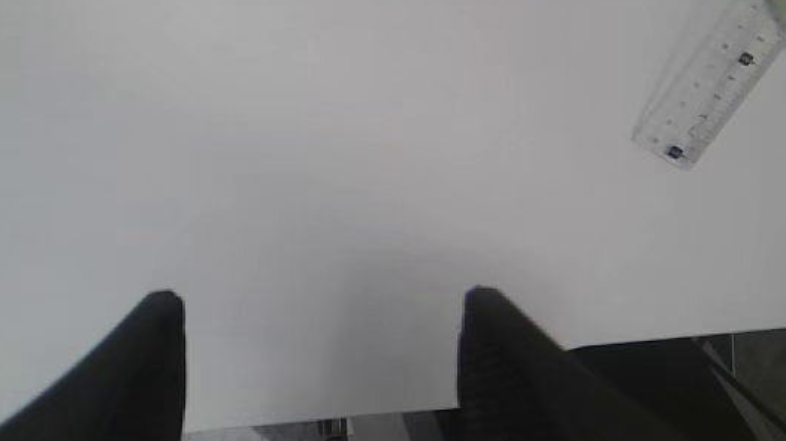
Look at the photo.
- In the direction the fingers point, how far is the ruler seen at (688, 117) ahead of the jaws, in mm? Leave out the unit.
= 224
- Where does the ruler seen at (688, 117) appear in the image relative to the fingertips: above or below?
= above
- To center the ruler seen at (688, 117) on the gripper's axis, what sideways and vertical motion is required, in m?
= right: 0.171, down: 0.036
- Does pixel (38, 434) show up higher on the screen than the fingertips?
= no
